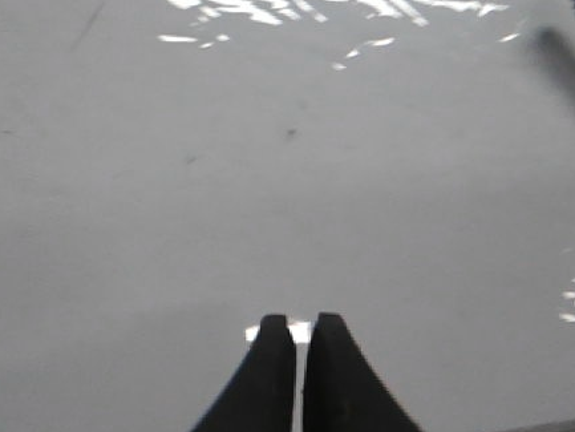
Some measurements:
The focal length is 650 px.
> Point [545, 91] and point [347, 370]: which of them is farther from the lens? Reply in plain English.
Point [545, 91] is deeper.
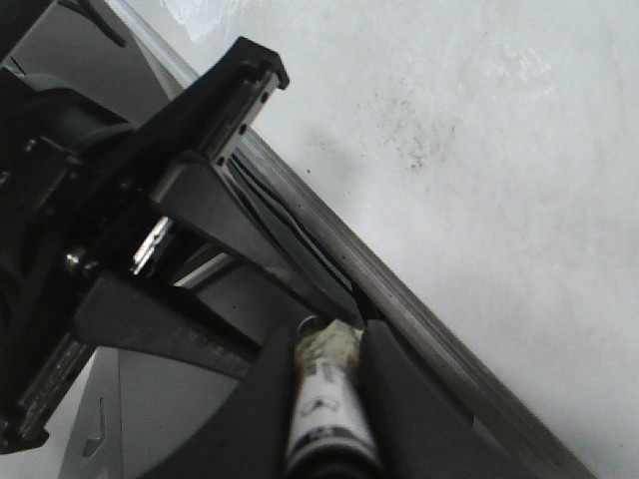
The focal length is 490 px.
> Point [468, 117] and point [247, 361]: which of them is farther from the lens? Reply in plain English.
Point [468, 117] is deeper.
